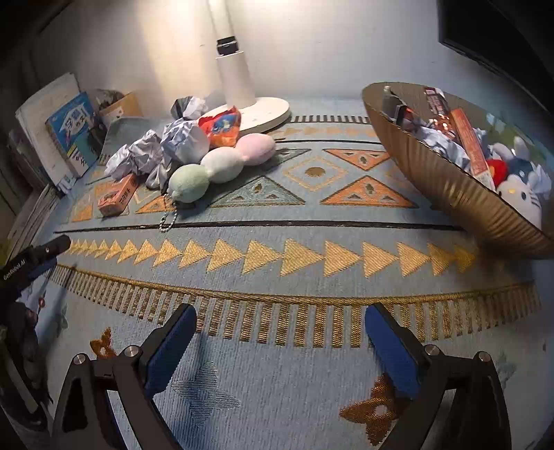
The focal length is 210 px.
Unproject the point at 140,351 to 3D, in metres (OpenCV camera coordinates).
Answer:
(-0.055, 0.042, 0.064)

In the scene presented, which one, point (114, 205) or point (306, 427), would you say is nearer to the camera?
point (306, 427)

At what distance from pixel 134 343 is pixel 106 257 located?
4.41 inches

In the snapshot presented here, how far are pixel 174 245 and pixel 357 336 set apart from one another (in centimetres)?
15.5

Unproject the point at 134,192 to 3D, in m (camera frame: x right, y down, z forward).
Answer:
(-0.194, -0.071, 0.231)

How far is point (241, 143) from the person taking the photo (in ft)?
0.645

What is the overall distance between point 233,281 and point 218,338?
0.129 ft

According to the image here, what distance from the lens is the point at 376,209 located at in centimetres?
16.1

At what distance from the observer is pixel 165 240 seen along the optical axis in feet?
0.566

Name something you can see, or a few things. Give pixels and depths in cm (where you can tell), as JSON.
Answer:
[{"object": "three-ball plush string", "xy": [222, 163]}, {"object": "small orange box", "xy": [116, 197], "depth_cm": 20.1}, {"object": "crumpled paper balls", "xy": [156, 152], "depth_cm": 22.1}, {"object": "basket", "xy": [450, 194], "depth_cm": 9.2}, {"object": "snack bag", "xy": [222, 126], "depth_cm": 20.4}]

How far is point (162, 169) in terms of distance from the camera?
20.9 cm

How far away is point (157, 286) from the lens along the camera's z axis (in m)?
0.146

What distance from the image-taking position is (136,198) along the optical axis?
0.732 feet

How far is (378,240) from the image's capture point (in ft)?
0.472

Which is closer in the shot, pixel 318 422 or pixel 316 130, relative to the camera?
pixel 318 422

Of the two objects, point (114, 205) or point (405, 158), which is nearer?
point (405, 158)

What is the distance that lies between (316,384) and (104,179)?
0.452m

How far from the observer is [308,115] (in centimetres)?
28.3
